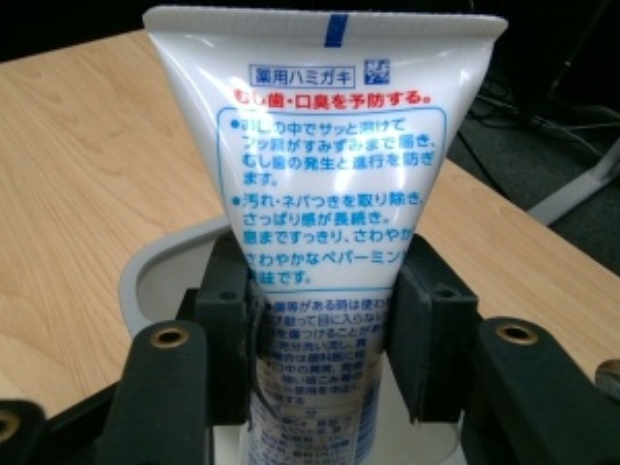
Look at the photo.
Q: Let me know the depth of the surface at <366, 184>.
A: The surface at <366, 184> appears at a camera distance of 7.8cm.
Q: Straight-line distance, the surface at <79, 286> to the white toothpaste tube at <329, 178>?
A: Measured point to point, the surface at <79, 286> and the white toothpaste tube at <329, 178> are 24.8cm apart.
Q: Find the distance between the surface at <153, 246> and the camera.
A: The distance between the lens and the surface at <153, 246> is 15.9cm.
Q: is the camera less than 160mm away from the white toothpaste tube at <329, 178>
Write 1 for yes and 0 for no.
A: 1
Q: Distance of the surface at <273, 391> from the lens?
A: Looking through the camera, the surface at <273, 391> is about 8.9cm away.
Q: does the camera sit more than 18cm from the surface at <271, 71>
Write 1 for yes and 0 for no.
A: 0
